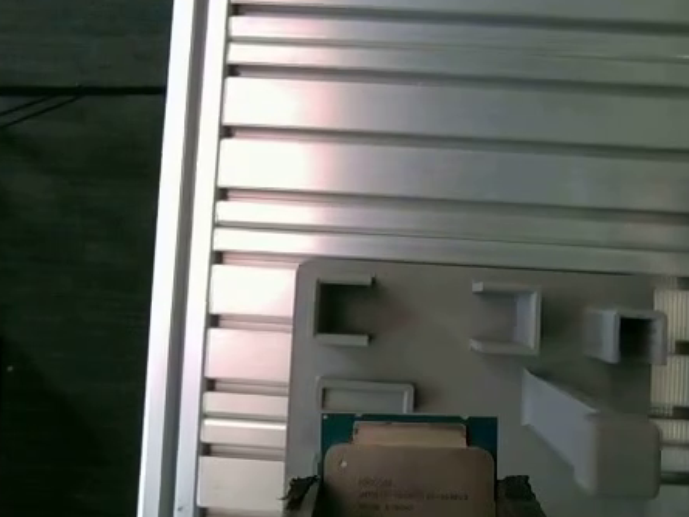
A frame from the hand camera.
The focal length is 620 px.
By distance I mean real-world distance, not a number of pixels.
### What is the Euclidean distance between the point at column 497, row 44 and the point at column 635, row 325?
around 0.191 m

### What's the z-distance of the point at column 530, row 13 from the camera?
around 0.382 m

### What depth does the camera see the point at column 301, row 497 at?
around 0.141 m

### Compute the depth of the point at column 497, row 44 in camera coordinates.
around 0.383 m

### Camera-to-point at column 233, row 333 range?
around 0.387 m

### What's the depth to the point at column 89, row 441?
around 1.239 m

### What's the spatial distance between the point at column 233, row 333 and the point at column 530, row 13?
around 0.275 m

